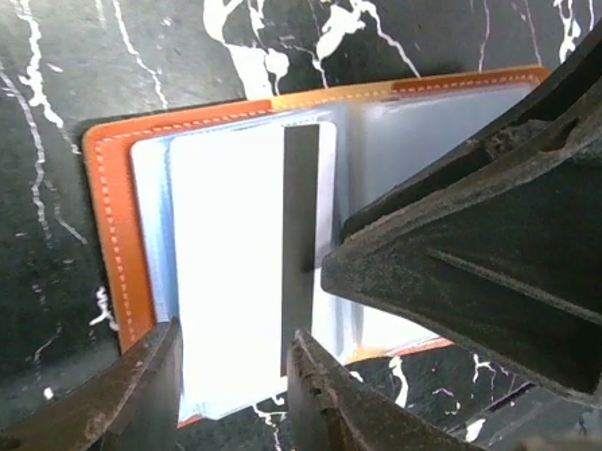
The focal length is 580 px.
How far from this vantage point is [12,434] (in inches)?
2.93

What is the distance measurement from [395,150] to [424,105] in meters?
0.016

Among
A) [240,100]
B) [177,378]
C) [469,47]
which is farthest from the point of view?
[469,47]

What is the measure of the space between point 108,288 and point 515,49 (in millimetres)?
171

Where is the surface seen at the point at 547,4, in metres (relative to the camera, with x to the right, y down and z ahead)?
(0.090, -0.081, 0.231)

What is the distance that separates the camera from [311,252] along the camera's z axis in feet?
0.622

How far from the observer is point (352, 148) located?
0.624ft

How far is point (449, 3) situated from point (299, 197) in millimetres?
87

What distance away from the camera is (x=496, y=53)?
22.5 centimetres

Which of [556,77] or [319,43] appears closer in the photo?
[556,77]

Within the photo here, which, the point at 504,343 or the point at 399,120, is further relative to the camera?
the point at 399,120

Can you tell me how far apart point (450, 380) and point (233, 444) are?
0.108 metres

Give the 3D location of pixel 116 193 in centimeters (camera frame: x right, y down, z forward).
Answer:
(-5.1, -0.9, 15.9)

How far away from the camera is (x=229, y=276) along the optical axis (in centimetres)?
17.6

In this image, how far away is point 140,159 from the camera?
0.156m

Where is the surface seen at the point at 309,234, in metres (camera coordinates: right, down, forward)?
(0.002, 0.003, 0.187)

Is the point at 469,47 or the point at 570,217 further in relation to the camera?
the point at 469,47

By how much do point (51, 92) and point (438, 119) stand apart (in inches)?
4.70

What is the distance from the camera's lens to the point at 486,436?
299 millimetres

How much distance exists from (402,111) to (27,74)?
111 mm

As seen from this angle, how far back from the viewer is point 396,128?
0.192 m

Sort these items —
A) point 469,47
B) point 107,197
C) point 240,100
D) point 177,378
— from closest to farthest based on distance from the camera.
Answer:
point 177,378 < point 107,197 < point 240,100 < point 469,47

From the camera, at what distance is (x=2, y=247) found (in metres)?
0.153
